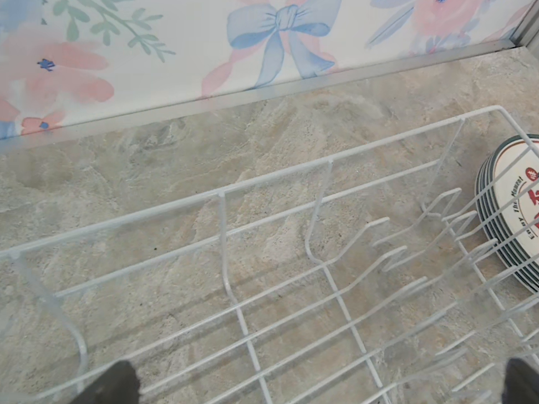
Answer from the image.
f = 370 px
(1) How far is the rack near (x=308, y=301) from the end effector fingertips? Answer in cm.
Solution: approximately 24.7 centimeters
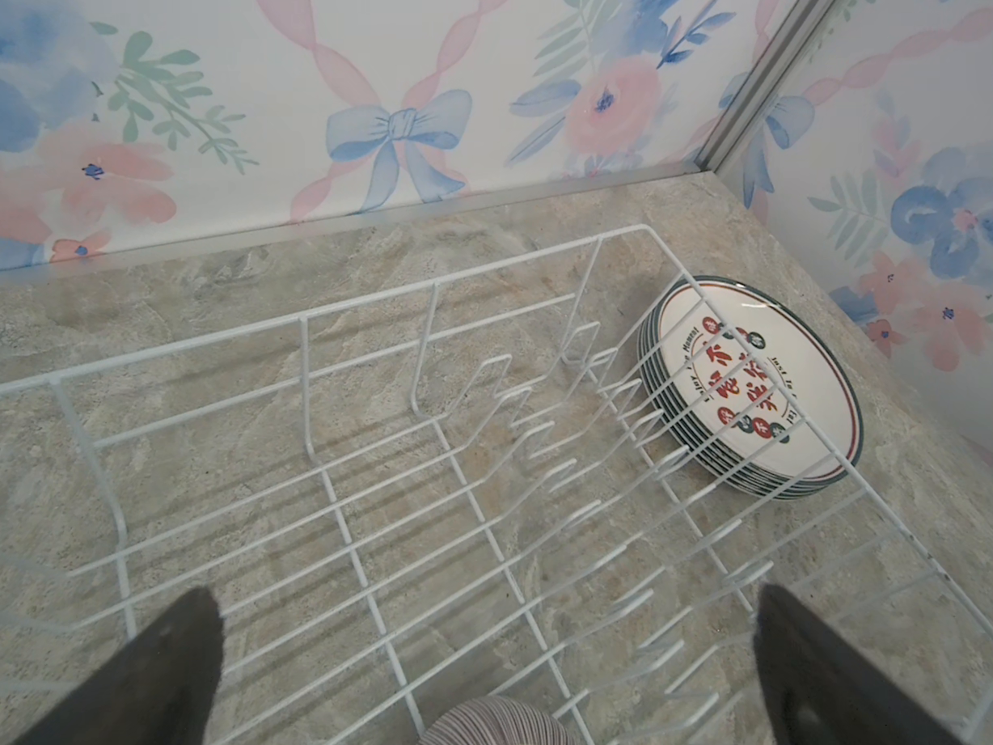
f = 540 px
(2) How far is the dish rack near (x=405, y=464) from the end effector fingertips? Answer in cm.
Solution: approximately 30.2 centimeters
